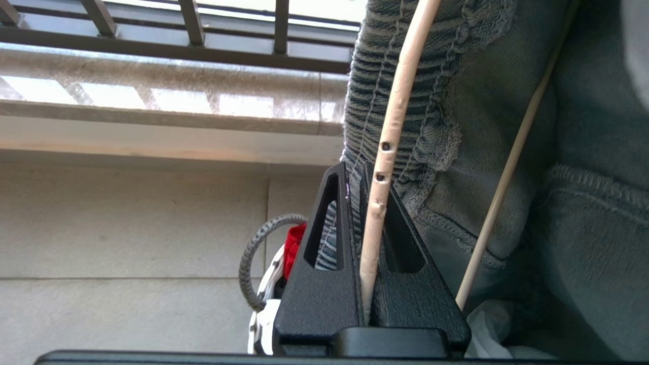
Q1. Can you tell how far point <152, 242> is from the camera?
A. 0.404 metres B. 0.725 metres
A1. B

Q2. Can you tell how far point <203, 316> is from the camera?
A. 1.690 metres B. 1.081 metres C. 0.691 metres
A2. C

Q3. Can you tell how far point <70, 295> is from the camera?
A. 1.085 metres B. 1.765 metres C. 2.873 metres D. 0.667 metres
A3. D

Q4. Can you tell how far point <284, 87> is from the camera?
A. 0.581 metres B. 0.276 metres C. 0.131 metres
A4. A

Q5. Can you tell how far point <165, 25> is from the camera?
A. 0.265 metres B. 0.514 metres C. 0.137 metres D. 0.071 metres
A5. B

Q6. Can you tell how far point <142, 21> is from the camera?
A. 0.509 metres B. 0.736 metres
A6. A

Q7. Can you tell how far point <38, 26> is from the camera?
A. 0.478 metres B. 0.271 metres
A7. A

